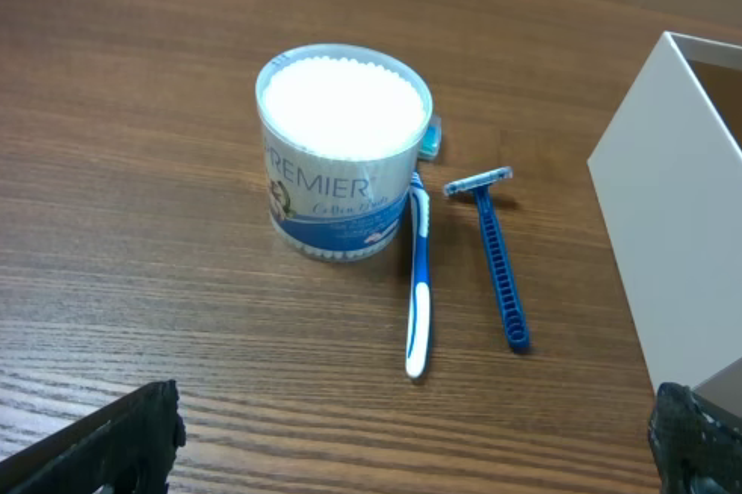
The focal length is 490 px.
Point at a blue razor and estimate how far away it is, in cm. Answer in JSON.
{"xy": [475, 185], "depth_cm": 29.7}
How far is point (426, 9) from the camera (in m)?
0.465
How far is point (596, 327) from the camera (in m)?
0.265
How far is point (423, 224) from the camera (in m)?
0.271
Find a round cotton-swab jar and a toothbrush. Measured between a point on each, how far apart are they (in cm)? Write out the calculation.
Round cotton-swab jar: pixel (345, 103), depth ≈ 22.0 cm
Toothbrush: pixel (419, 322), depth ≈ 23.3 cm
Difference across the image ≈ 10.6 cm
Depth difference = 23.3 − 22.0 = 1.3 cm
Distance = √(difference across the image² + depth difference²) = √(10.6² + 1.3²) = 10.7 cm
